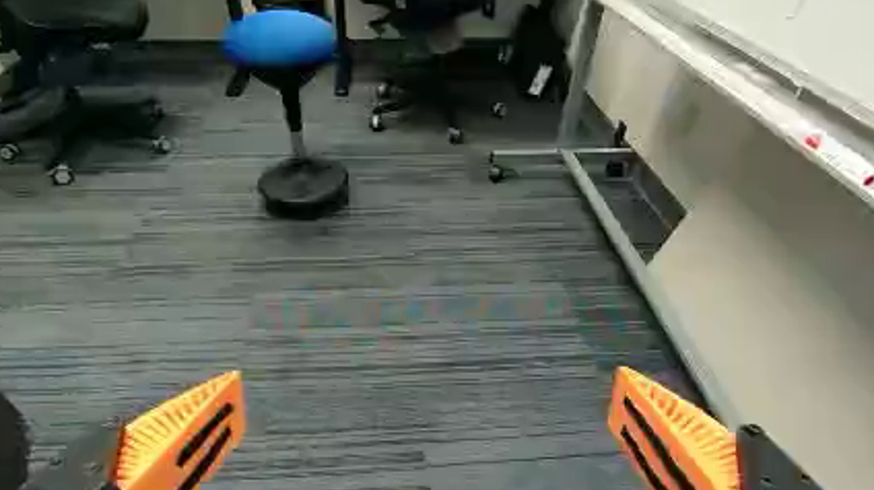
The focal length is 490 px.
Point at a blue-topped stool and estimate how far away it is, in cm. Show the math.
Position in the image: (281, 46)
Edge pixels: (278, 10), (294, 217)
Apparent size = sqrt((294 - 278)**2 + (217 - 10)**2) = 208 px
Real size ~ 61.5 cm
Depth = focal length * real size / apparent size = 490 * 61.5 / 208 = 144.9 cm
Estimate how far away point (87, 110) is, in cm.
206.4
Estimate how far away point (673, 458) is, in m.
0.138
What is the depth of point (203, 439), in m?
0.161
